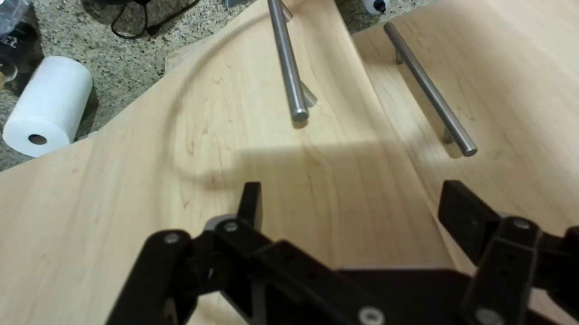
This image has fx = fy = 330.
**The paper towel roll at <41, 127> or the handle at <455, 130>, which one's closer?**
The handle.

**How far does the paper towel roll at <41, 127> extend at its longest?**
12.5 inches.

